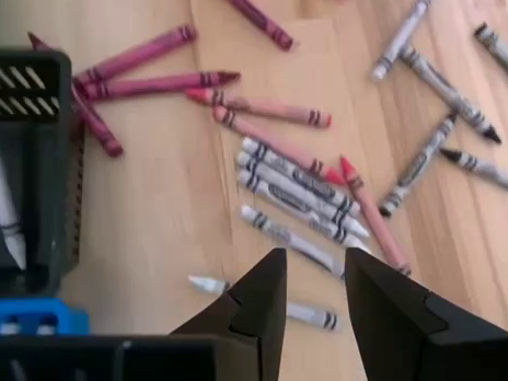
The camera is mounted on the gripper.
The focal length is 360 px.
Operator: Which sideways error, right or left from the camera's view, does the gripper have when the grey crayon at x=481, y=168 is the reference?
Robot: left
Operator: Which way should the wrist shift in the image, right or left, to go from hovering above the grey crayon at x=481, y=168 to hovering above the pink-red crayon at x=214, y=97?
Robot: left
